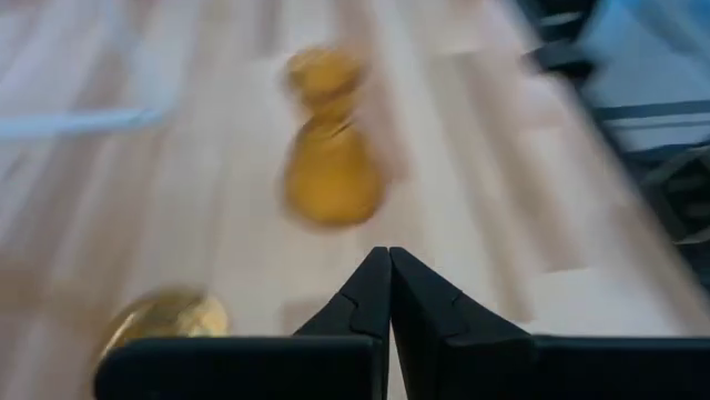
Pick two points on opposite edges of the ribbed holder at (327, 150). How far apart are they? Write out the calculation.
Actual span ≈ 10.4 cm
Edge pixels: (334, 49), (334, 226)
Span in the image = 226 − 49 = 177 px
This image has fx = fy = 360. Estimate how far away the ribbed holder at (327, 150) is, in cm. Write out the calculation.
Distance = focal length × actual span ÷ span in the image = 360 × 10.4 ÷ 177 = 21.2 cm
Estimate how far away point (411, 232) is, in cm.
23.3
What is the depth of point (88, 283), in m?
0.21
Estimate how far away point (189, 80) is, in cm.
32.2
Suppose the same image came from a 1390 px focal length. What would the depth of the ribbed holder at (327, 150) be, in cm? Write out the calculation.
Distance = focal length × actual span ÷ span in the image = 1390 × 10.4 ÷ 177 = 81.7 cm
